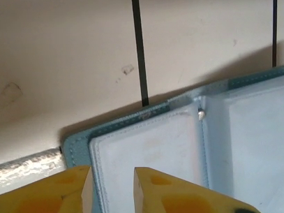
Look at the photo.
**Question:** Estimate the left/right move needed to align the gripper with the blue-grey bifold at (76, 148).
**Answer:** For the blue-grey bifold at (76, 148): 1.6 centimetres to the left.

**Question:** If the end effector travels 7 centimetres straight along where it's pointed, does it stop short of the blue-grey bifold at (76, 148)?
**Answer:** no

